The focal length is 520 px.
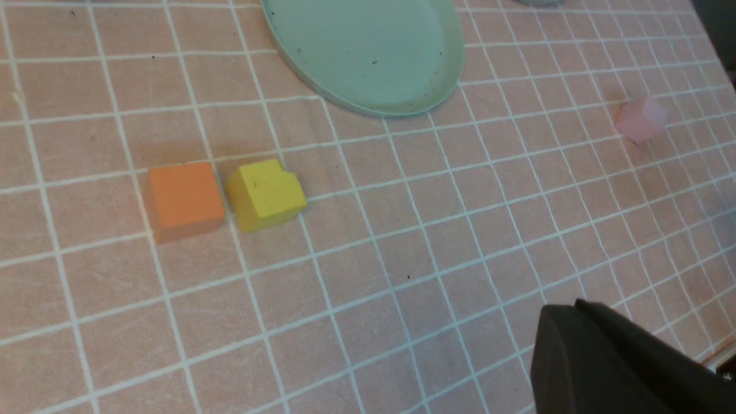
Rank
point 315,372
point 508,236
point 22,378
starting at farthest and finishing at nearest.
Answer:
1. point 508,236
2. point 315,372
3. point 22,378

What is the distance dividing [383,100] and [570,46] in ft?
1.005

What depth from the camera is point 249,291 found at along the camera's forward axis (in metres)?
0.330

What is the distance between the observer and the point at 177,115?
13.69 inches

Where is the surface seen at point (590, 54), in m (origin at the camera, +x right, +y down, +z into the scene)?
(0.262, -0.190, 0.625)

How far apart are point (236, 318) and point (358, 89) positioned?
202 mm

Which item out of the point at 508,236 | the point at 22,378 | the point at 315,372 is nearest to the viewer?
the point at 22,378

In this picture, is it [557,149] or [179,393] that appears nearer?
[179,393]

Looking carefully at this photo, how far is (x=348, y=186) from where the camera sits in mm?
394

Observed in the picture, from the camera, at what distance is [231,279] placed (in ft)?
1.072

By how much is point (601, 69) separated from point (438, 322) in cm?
40.9

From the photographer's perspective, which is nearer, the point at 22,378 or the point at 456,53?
the point at 22,378

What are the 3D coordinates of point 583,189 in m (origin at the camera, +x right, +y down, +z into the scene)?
(0.217, -0.025, 0.533)

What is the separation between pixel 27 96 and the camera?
1.017 feet

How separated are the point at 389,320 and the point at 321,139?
5.70 inches

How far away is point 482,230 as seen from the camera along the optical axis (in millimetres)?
446

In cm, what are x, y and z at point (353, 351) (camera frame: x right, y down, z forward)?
(-1.3, 9.3, 35.1)

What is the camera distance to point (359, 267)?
37.6 centimetres

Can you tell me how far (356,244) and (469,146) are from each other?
0.158 metres

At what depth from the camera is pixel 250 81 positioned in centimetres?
38.2

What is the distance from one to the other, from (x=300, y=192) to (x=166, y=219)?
81 millimetres

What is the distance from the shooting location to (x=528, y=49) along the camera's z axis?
0.564 metres
